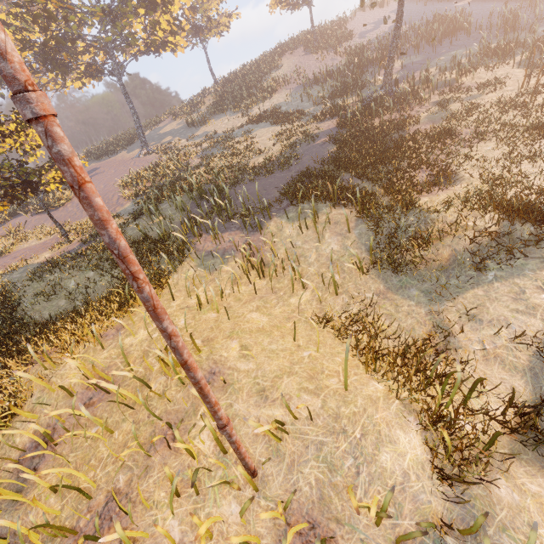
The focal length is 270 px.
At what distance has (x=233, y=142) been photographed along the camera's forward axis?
22.2 metres

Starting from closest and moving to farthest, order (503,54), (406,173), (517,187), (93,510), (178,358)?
(178,358), (93,510), (517,187), (406,173), (503,54)

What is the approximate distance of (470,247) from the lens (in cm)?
709

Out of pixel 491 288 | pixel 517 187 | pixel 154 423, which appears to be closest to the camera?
pixel 154 423

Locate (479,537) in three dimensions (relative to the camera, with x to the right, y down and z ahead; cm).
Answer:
(269, 344, 352)

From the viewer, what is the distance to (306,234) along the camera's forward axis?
10.4 metres

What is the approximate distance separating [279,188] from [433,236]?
295 inches

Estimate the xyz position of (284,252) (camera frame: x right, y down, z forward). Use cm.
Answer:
(47, -72, 1030)

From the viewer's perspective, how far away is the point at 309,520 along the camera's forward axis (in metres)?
4.09

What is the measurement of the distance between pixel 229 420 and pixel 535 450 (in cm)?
497

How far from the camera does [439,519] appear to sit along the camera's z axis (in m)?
3.69

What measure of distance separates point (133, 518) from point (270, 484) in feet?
7.12

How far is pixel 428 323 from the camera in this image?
648 centimetres

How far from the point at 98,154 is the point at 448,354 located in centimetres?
4445

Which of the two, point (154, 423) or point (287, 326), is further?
point (287, 326)

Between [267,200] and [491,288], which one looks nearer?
[491,288]

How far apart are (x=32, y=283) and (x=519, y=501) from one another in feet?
55.8

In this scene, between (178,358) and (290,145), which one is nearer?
(178,358)

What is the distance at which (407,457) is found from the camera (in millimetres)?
4211

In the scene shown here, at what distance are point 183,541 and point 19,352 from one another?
8.53m

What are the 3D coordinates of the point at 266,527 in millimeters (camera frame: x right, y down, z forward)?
(-84, 3874, 4125)

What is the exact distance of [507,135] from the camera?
36.1 ft

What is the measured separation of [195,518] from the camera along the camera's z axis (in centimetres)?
368
